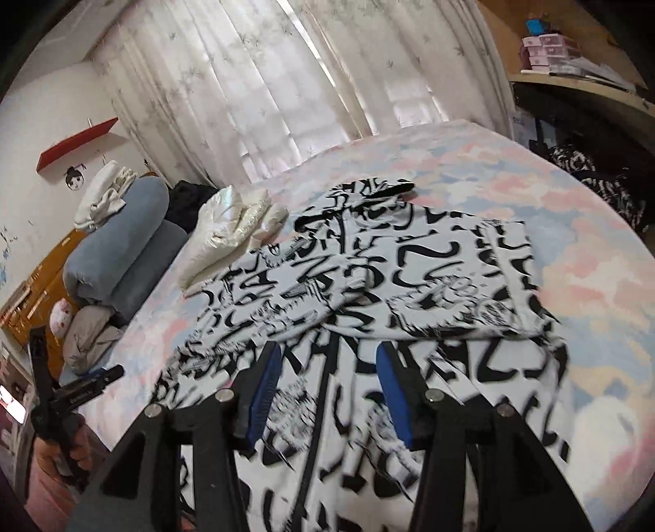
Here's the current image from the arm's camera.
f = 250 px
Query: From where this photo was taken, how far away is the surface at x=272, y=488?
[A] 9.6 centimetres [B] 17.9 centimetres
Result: [B] 17.9 centimetres
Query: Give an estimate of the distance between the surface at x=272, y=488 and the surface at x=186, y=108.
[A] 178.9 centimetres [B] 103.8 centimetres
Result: [A] 178.9 centimetres
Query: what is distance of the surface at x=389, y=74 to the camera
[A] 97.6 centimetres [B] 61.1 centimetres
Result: [A] 97.6 centimetres
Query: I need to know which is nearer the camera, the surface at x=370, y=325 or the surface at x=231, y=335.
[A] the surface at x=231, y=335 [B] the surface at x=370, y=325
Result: [B] the surface at x=370, y=325
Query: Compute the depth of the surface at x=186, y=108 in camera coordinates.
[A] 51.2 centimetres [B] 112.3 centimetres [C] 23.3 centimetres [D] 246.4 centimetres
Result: [B] 112.3 centimetres
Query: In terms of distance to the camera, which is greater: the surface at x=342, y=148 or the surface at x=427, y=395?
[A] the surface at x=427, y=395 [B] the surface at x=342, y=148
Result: [B] the surface at x=342, y=148
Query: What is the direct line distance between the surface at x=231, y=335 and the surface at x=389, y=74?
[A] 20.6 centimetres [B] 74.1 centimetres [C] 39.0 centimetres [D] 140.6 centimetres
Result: [D] 140.6 centimetres
